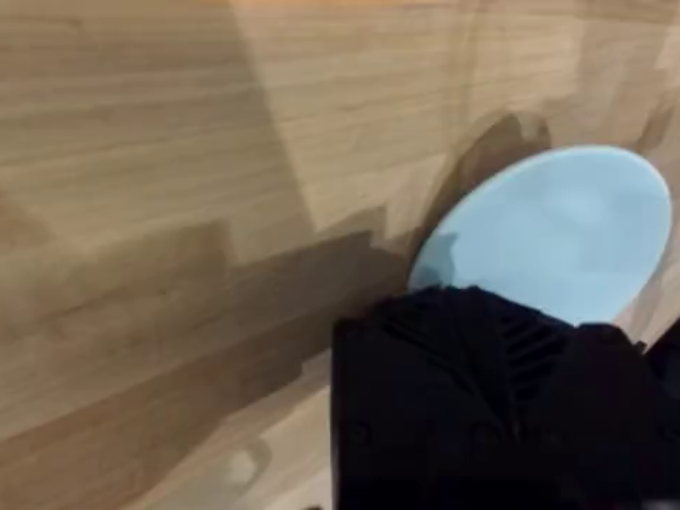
Q: Is the spot at pixel (43, 281) less than 0.2 metres out from the lens?
A: Yes.
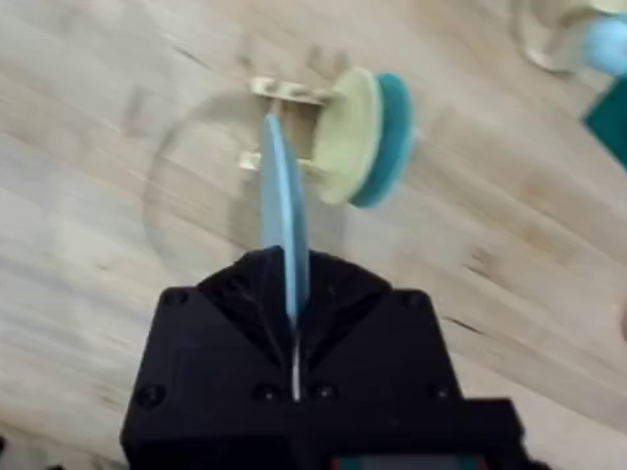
Q: Is the spot at pixel (150, 282) less than 0.97 metres out from the lens?
A: Yes.
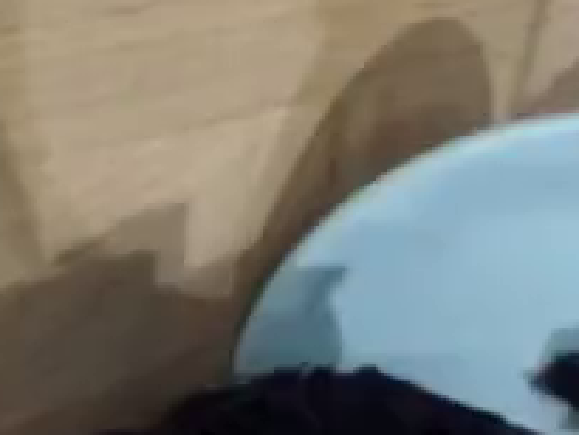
Q: Is the spot at pixel (300, 201) less than 0.3 metres out from the lens?
A: Yes.
